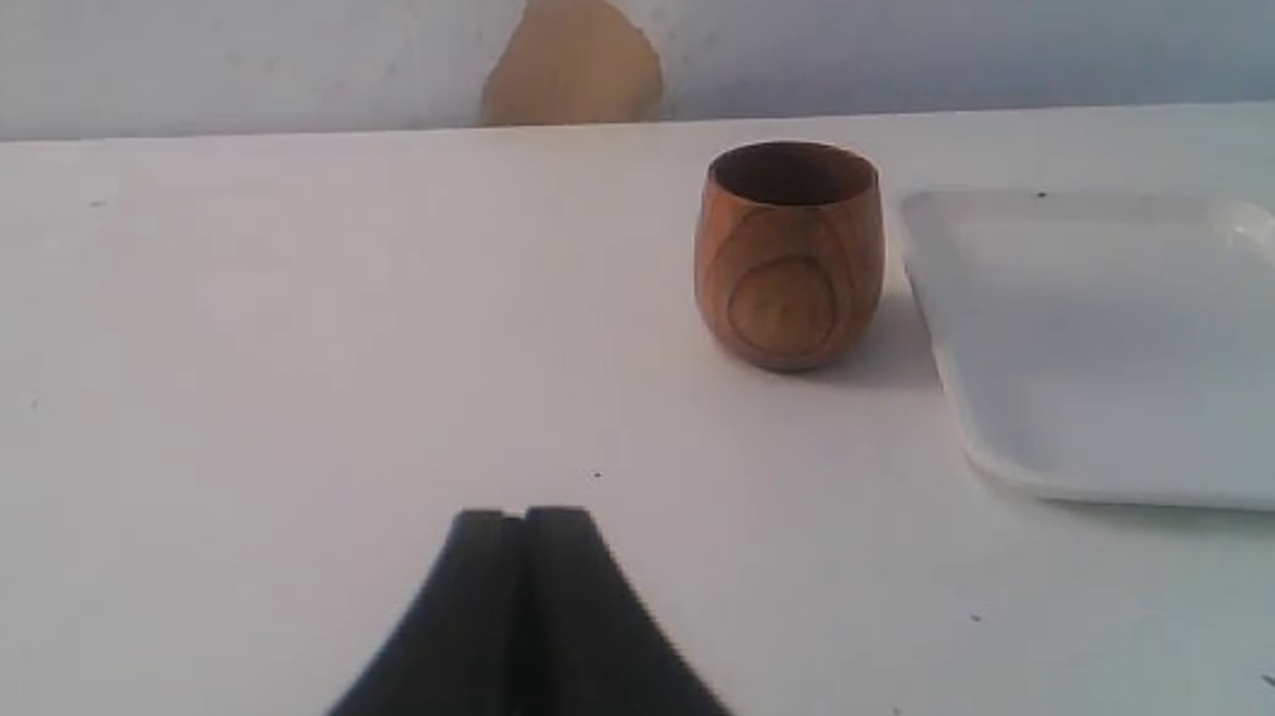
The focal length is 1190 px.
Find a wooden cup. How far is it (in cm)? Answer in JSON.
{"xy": [787, 245], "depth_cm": 45.2}
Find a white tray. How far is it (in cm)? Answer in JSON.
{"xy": [1104, 325], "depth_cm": 50.0}
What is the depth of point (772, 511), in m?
0.41
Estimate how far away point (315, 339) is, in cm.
52.1
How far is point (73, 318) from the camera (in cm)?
54.9
